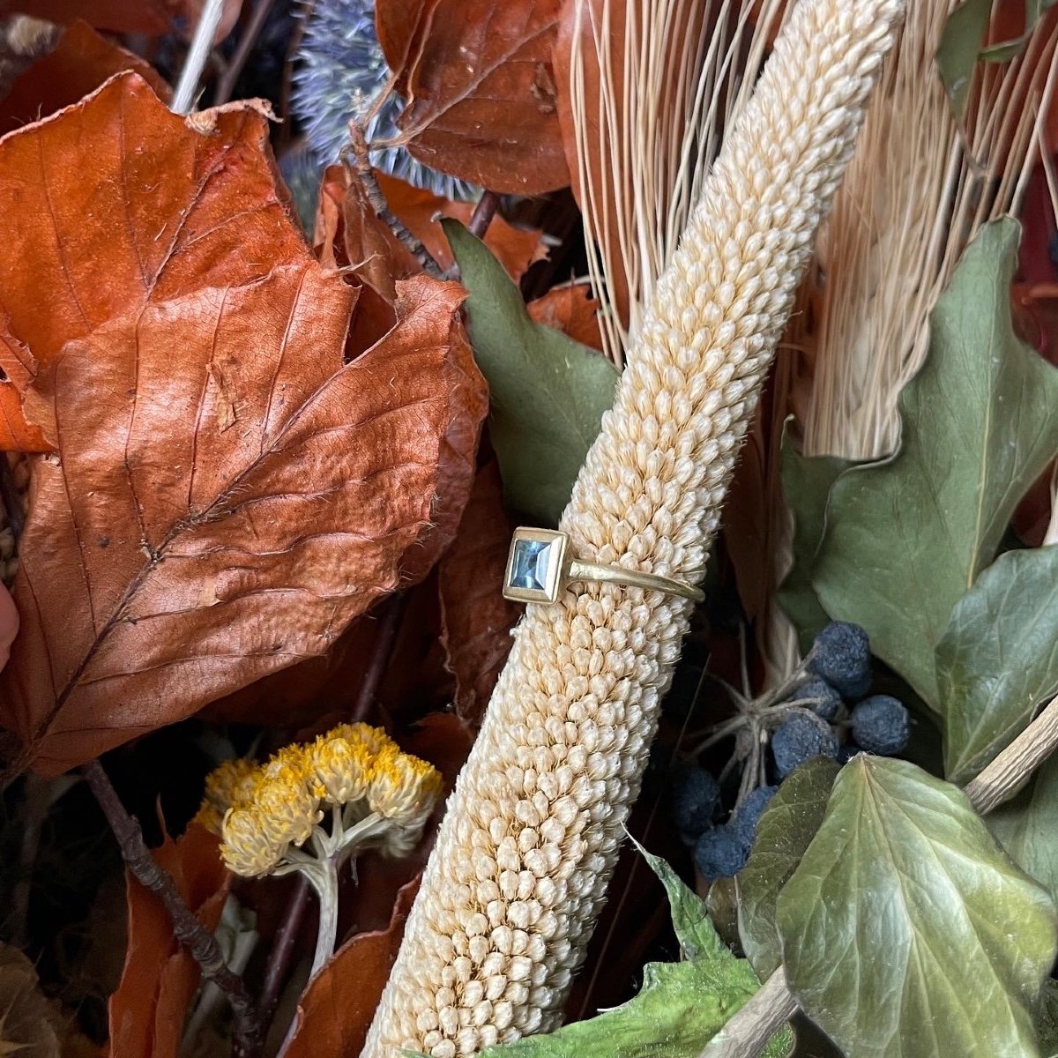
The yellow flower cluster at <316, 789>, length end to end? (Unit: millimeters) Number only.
26
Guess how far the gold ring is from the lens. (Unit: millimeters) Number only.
166
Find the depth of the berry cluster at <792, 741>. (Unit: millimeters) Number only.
179
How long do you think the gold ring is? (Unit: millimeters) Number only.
20
